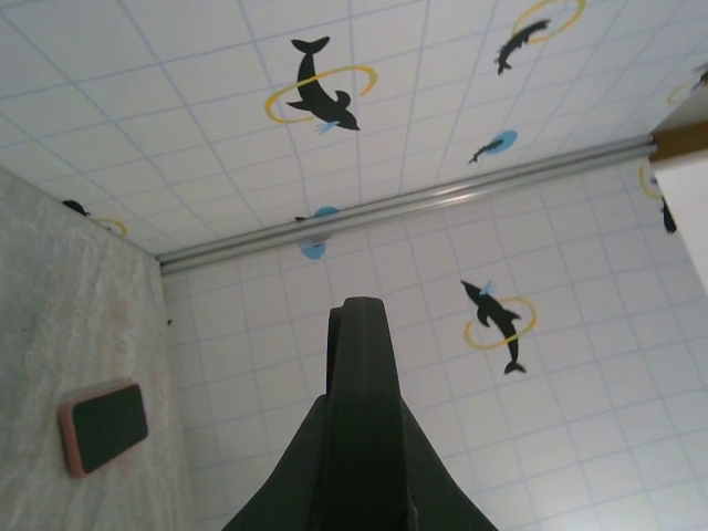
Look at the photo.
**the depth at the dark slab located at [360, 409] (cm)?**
7.5

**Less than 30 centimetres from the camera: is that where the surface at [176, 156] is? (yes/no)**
no

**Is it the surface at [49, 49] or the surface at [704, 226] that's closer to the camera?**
surface at [49, 49]

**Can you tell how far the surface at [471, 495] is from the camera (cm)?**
71.3

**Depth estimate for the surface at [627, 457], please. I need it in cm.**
72.1

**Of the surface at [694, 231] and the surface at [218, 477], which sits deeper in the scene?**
surface at [694, 231]

